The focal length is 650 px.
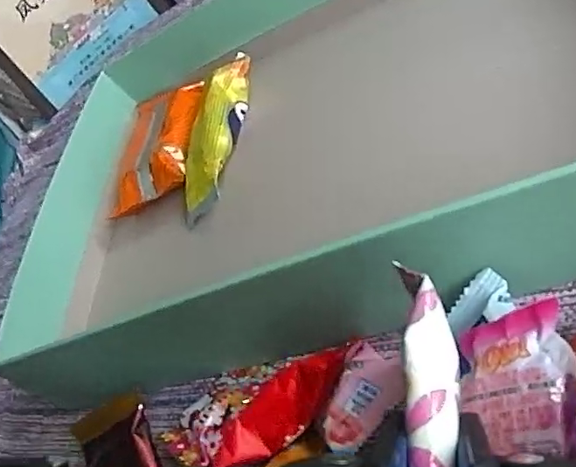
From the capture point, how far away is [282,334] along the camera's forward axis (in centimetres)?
24.5

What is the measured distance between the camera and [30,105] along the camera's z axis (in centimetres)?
67.2

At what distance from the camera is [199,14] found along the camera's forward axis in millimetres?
405

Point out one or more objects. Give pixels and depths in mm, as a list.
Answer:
- pink-and-white packet (433, 394): 114 mm

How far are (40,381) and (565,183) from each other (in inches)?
10.55

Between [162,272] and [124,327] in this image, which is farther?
[162,272]

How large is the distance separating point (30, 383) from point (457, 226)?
0.805ft

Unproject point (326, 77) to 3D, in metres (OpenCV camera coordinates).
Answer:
(0.020, -0.090, 0.367)

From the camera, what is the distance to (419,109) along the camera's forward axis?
0.990 ft

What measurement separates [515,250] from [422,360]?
89 mm

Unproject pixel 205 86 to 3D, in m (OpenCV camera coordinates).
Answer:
(-0.054, -0.091, 0.400)

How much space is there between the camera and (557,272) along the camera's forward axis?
7.95 inches

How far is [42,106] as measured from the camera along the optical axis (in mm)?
622

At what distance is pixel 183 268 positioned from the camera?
0.350m

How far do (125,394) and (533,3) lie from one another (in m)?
0.277

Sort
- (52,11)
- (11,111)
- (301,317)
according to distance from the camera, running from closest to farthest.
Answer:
(301,317) < (52,11) < (11,111)

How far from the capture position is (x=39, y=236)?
376 millimetres

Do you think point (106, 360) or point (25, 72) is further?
point (25, 72)
